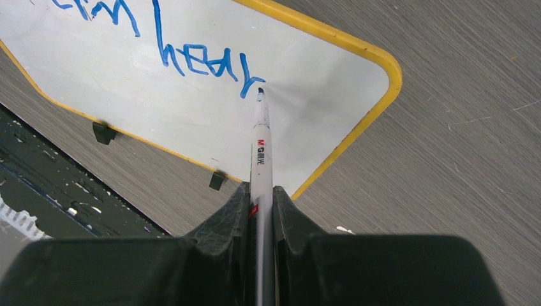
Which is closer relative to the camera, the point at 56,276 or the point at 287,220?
the point at 56,276

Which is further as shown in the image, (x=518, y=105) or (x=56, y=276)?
(x=518, y=105)

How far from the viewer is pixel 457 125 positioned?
30.8cm

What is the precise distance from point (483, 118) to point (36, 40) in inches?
17.11

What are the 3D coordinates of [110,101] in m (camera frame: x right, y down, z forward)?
(-0.148, -0.052, 0.260)

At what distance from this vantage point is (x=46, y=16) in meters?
0.188

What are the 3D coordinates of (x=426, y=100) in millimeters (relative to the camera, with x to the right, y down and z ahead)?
(177, -63, 305)

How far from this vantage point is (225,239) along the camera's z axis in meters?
0.075

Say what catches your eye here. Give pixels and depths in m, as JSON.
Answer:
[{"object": "marker", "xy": [260, 140], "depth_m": 0.133}]

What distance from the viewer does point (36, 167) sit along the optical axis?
34.8cm

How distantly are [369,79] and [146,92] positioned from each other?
17.5cm

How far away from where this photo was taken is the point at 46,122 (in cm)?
33.6

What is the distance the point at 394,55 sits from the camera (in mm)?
298

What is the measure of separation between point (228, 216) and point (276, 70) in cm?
9.8

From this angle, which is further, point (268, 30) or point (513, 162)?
point (513, 162)

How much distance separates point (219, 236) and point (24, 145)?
39.6 centimetres

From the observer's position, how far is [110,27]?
177 millimetres

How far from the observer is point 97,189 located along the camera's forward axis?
349 millimetres
